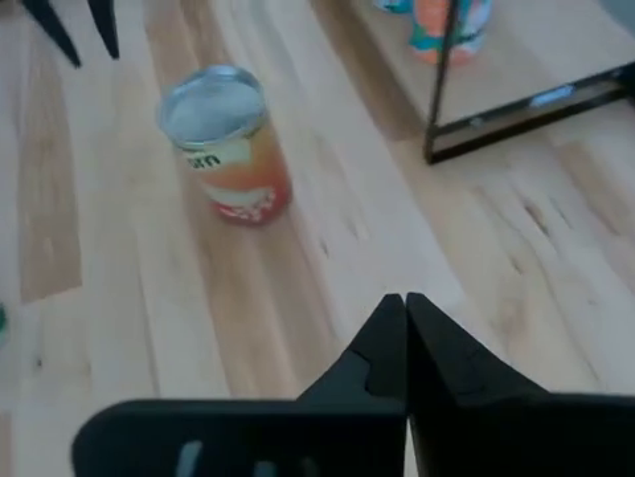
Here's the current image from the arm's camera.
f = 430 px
<question>If I'm looking through this camera, how far away is the surface at (328, 142)?</question>
<answer>14.9 in</answer>
<question>Does the surface at (155, 48) appear closer to the camera than the surface at (248, 372) in this picture? Write 1 for yes and 0 for no.</question>
<answer>0</answer>
<question>Could you check if the surface at (245, 43) is closer to the camera than 10 in? Write 1 for yes and 0 for no.</question>
<answer>0</answer>
<question>how far away is the surface at (455, 264) from the camera in this shot</question>
<answer>12.2 in</answer>
